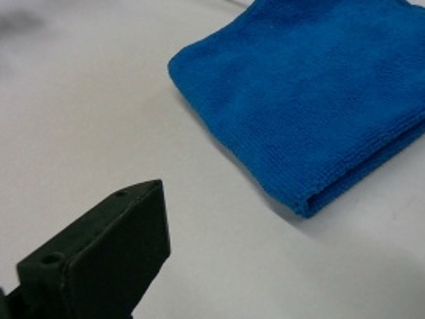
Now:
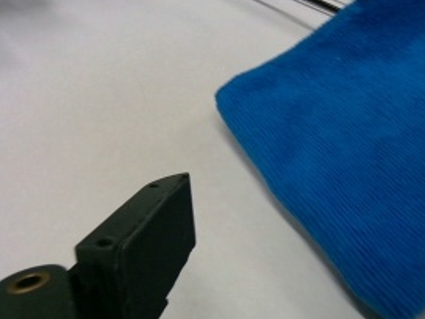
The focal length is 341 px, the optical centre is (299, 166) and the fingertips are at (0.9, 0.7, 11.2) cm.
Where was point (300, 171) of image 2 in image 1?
[231, 110]
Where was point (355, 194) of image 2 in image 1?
[272, 121]
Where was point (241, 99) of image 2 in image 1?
[186, 64]
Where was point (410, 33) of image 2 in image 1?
out of view
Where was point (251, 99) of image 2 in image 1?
[195, 63]
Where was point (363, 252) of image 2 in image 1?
[272, 160]
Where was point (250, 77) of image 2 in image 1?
[194, 47]
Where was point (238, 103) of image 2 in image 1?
[183, 68]
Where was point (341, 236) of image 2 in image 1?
[256, 151]
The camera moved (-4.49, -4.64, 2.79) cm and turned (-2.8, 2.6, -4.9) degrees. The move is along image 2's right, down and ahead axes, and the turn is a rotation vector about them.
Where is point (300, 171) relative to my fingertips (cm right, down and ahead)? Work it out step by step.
Same point in image 1: (231, 110)
Lens distortion: small
Corrected for the turn = (231, 110) rotated by (2.8, -2.6, 4.9) degrees = (220, 86)
Shift in y = 86 - 171 = -85 px
Pixels from centre = 86 - 166 = -80 px
Depth = (focal length · move down - pixels from centre · move ahead) / shift = (341 · (-4.64) - (-80) · 2.79) / (-85) = (-1582.24 - (-223.2)) / (-85) = -1359.04 / (-85) = 16.0 cm
Right of the camera = (x - centre x) · depth / focal length = (300 - 299) · 16.0 / 341 = 0.0 cm
Down from the camera = (y - centre y) · depth / focal length = (171 - 166) · 16.0 / 341 = 0.2 cm
From the fingertips = (right, down, depth) - fingertips = (0.0, 0.2, 16.0) - (0.9, 0.7, 11.2) = (-0.9, -0.5, 4.8) cm
Between the fingers? no
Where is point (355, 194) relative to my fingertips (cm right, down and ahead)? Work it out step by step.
Same point in image 1: (272, 121)
Lens distortion: small
Corrected for the turn = (272, 121) rotated by (2.8, -2.6, 4.9) degrees = (261, 101)
Shift in x = 261 - 355 = -94 px
Pixels from centre = 261 - 299 = -38 px
Depth = (focal length · move right - pixels from centre · move ahead) / shift = (341 · (-4.49) - (-38) · 2.79) / (-94) = (-1531.09 - (-106.02)) / (-94) = -1425.07 / (-94) = 15.2 cm
Right of the camera = (x - centre x) · depth / focal length = (355 - 299) · 15.2 / 341 = 2.5 cm
Down from the camera = (y - centre y) · depth / focal length = (194 - 166) · 15.2 / 341 = 1.2 cm
From the fingertips = (right, down, depth) - fingertips = (2.5, 1.2, 15.2) - (0.9, 0.7, 11.2) = (1.6, 0.5, 4.0) cm
Between the fingers? no
